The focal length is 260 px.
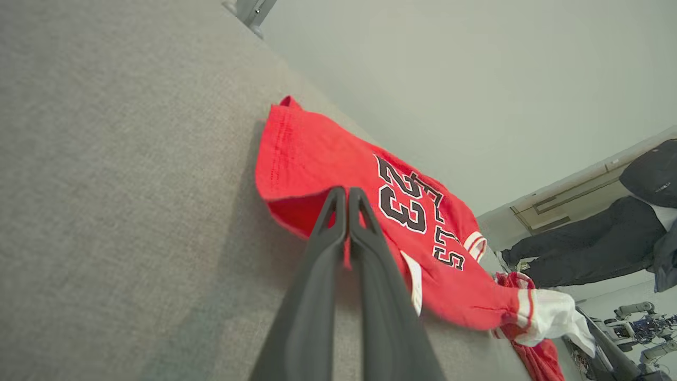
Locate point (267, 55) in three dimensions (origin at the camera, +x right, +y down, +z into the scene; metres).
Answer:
(-0.080, -0.146, 0.293)

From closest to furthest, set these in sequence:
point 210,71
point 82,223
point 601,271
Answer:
point 82,223 → point 210,71 → point 601,271

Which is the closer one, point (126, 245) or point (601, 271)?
point (126, 245)

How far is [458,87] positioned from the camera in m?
0.618

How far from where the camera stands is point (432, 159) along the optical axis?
2.507ft

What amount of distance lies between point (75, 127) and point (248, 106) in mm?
117

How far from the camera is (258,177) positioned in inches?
6.57

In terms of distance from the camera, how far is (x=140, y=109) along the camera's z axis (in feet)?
0.500

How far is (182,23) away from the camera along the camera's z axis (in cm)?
21.9

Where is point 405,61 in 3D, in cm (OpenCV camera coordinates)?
(15.8, -28.4, 59.5)

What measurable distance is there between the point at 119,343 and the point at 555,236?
2302mm

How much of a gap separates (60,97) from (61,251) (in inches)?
3.23

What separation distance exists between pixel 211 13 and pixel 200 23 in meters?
0.030

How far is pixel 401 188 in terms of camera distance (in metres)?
0.287

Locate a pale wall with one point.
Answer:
[449, 79]

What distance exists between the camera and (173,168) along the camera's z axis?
0.490ft

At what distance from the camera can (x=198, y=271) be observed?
135 millimetres
